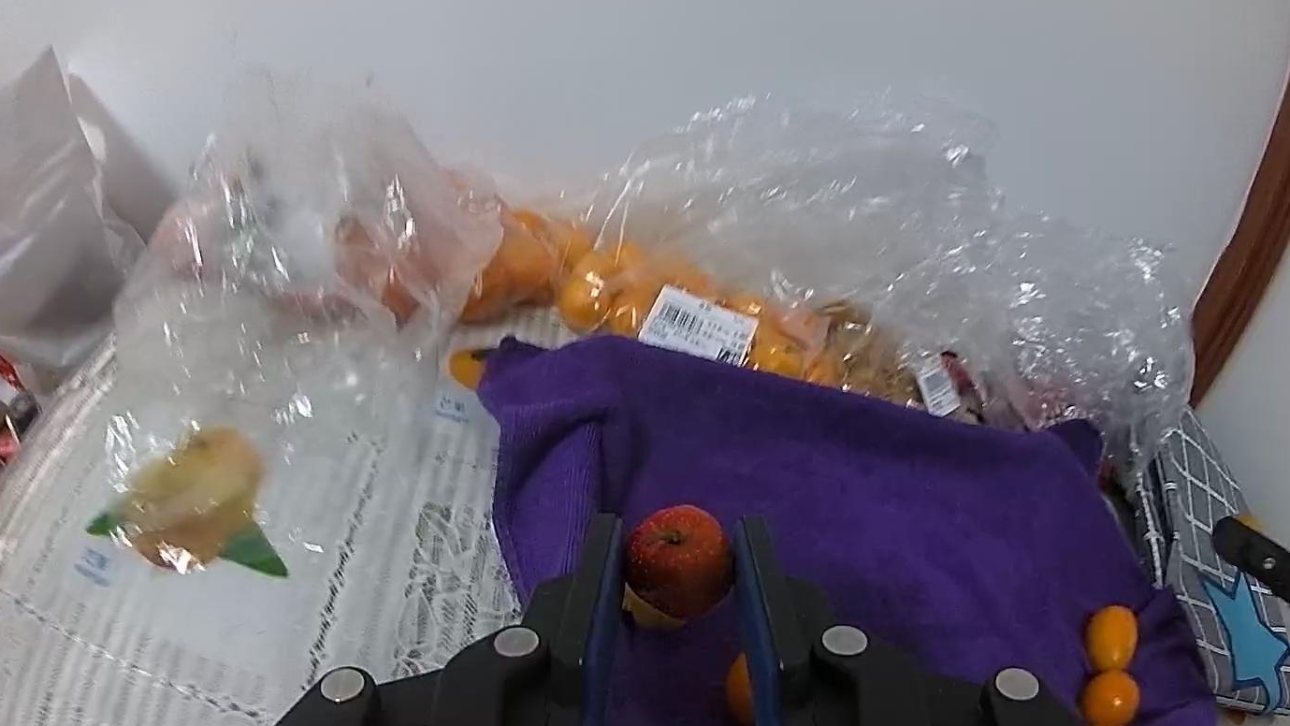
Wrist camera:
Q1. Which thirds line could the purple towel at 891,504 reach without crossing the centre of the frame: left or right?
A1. right

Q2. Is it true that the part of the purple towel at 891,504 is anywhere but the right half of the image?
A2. no

